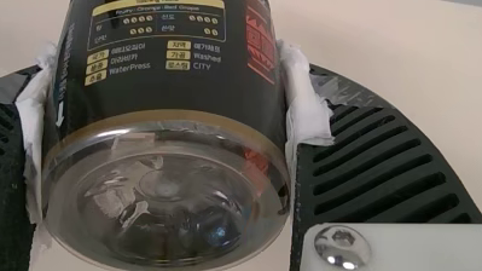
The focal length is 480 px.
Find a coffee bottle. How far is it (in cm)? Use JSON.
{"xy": [167, 28], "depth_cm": 10.3}
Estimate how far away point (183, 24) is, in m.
0.104
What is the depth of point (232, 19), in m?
0.109
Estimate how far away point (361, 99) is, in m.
0.099
